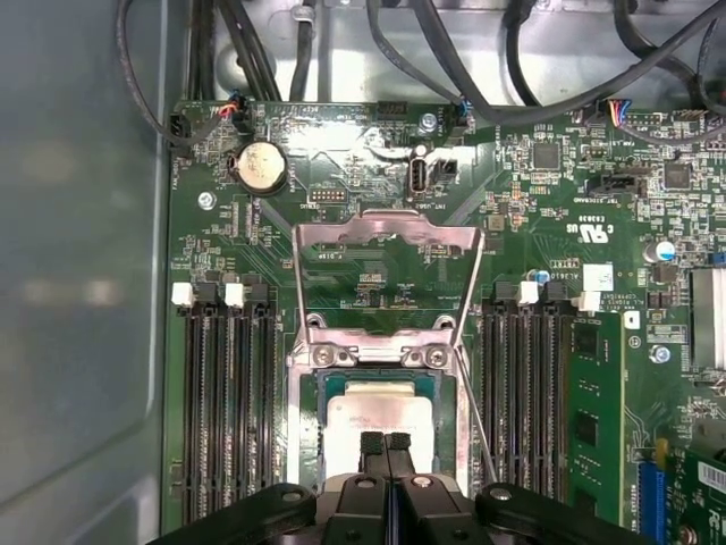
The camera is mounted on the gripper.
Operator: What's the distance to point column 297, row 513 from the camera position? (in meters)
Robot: Approximately 0.098 m.
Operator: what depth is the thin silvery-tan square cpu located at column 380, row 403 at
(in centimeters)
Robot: Approximately 18.1 cm.
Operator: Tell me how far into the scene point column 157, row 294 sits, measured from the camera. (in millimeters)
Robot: Approximately 184 mm.
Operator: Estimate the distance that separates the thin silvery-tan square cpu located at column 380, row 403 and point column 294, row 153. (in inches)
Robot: Approximately 4.4 in.
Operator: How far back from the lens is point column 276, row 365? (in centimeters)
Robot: Approximately 18.8 cm.
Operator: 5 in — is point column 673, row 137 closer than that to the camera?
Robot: Nope.
